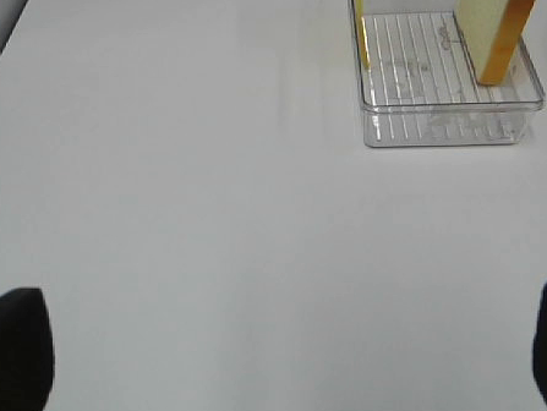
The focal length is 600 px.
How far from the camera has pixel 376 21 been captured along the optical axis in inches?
22.45

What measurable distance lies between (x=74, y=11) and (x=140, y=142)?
198mm

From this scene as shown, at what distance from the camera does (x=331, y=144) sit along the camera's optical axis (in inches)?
18.74

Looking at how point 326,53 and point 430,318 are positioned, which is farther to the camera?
point 326,53

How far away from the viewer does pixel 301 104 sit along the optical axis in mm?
505

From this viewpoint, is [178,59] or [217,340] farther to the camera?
[178,59]

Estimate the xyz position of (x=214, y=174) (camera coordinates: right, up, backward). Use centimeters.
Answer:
(-4.5, 2.4, -46.2)

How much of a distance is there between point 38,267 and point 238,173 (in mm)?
153

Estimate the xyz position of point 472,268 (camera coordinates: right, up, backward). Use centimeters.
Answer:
(13.3, -4.2, -40.4)

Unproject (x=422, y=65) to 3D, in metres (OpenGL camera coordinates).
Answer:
(0.133, 0.125, -0.530)

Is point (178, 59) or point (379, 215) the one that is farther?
point (178, 59)

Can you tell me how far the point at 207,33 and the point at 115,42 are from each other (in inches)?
3.35

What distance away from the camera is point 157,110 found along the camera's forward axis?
505mm

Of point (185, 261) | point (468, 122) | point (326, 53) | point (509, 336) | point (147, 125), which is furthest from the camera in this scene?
point (326, 53)

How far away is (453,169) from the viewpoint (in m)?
0.456

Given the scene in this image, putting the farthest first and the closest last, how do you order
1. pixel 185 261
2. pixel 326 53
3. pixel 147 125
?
pixel 326 53
pixel 147 125
pixel 185 261

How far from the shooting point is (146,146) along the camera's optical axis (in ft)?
1.582

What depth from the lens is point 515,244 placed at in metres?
0.415

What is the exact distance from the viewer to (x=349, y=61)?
0.536m

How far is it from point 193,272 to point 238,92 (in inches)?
7.02

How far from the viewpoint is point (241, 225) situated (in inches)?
17.03

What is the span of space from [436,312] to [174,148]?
0.233 metres

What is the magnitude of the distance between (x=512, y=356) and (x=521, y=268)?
64mm
